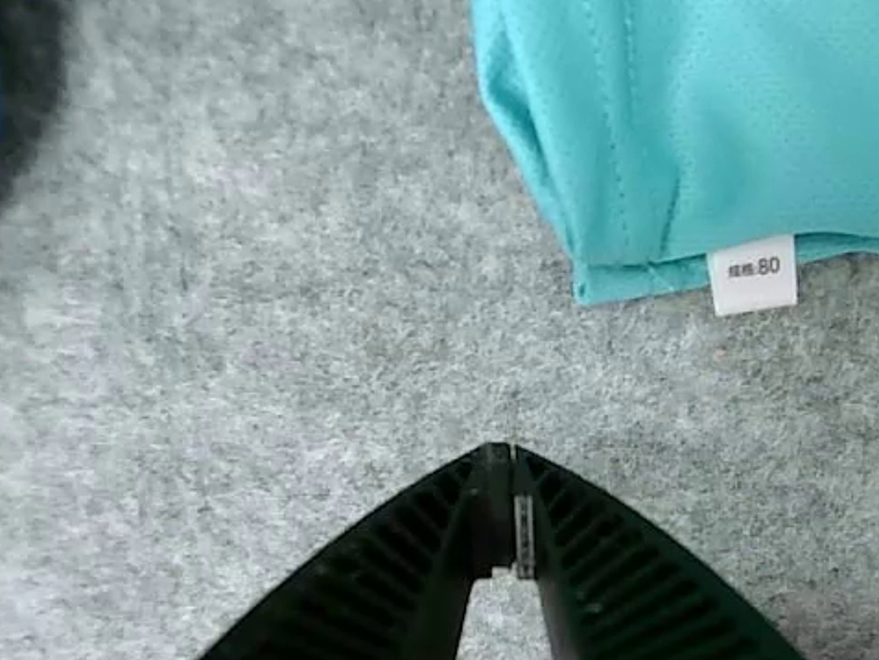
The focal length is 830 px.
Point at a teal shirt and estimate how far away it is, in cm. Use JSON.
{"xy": [843, 65], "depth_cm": 12.7}
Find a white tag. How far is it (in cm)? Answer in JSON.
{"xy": [750, 277], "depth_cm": 15.6}
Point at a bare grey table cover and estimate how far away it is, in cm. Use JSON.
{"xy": [199, 268], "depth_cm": 15.6}
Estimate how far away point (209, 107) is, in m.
0.141
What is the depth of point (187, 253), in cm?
15.4
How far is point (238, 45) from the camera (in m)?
0.137
